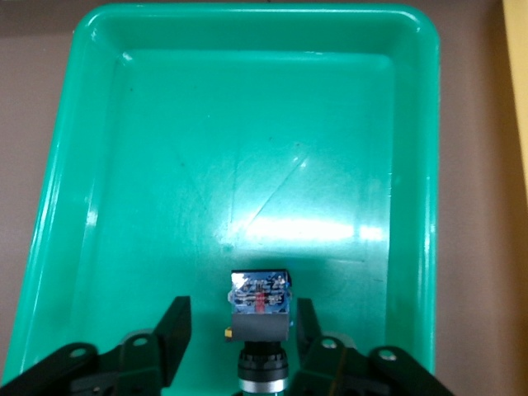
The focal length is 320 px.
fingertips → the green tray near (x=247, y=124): 13.2 cm
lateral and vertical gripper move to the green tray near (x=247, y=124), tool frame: left by 0.2 cm / up by 10.6 cm
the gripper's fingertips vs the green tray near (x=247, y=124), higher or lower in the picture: lower
